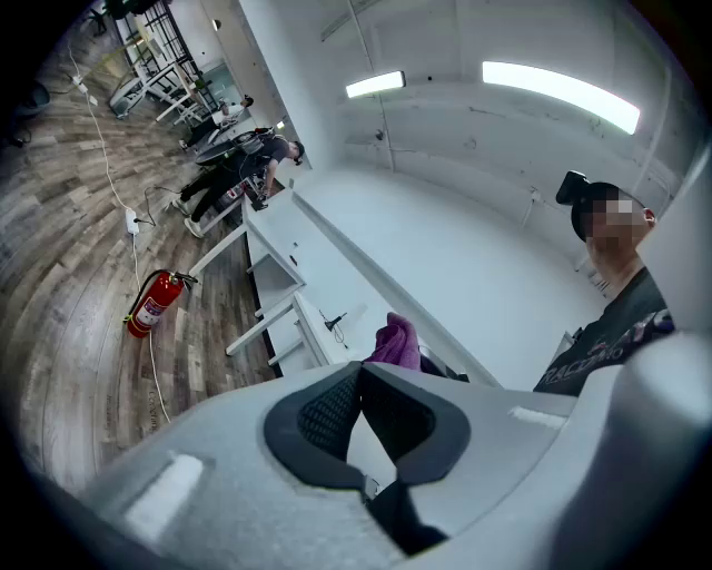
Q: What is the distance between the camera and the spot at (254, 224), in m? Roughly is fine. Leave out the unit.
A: 1.22
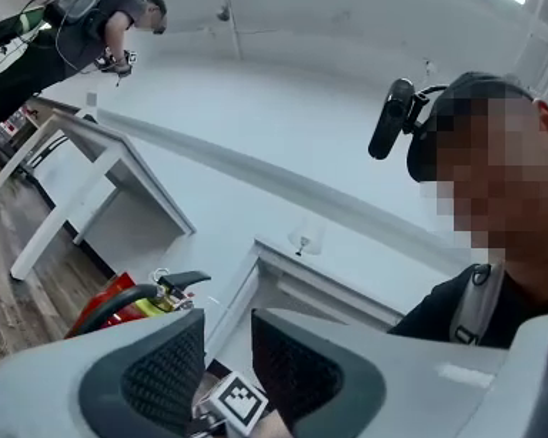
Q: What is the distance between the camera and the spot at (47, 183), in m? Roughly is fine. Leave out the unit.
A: 1.79
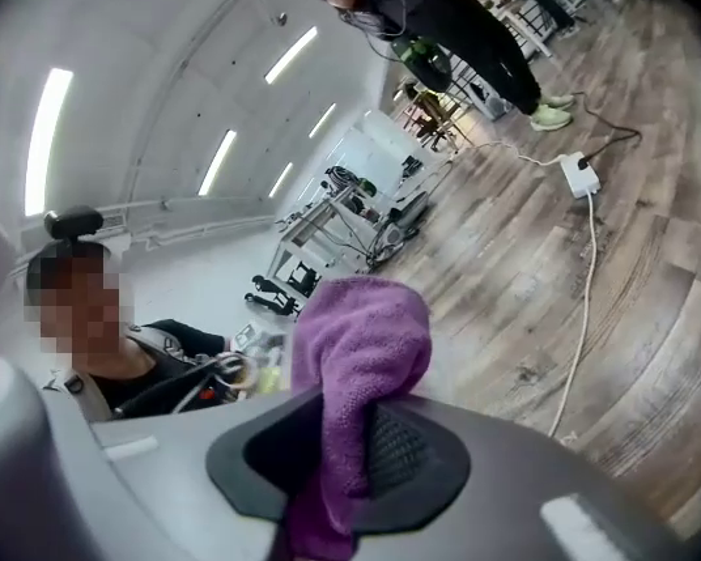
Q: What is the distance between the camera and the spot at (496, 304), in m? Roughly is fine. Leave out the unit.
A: 0.47
